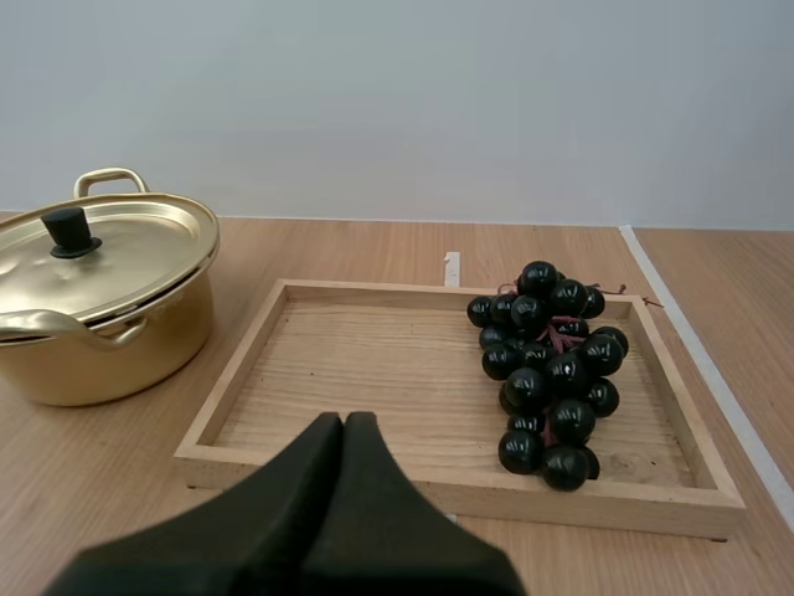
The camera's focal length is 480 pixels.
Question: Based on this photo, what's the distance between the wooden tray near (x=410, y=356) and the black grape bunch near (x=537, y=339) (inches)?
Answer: 3.2

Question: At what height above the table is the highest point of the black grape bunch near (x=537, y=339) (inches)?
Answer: 2.6

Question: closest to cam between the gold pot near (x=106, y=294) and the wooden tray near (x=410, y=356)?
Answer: gold pot

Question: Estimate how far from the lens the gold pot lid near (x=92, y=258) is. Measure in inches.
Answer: 11.4

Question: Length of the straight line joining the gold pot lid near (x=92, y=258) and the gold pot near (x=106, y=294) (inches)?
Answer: 1.6

